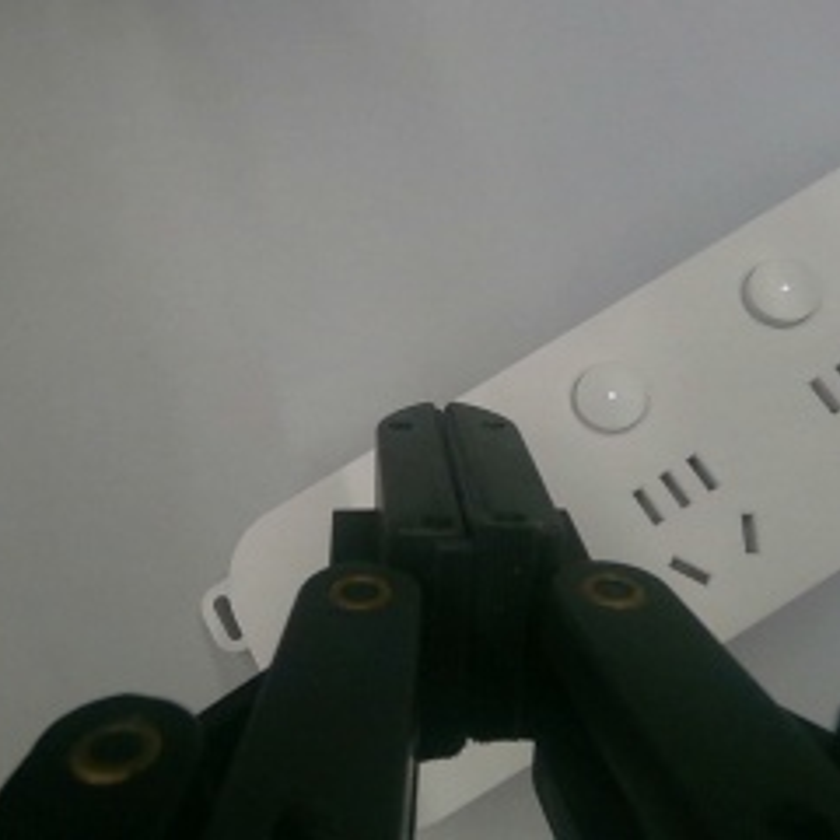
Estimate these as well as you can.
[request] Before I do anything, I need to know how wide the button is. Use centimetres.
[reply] around 1.5 cm
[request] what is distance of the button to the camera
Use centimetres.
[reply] around 15.7 cm
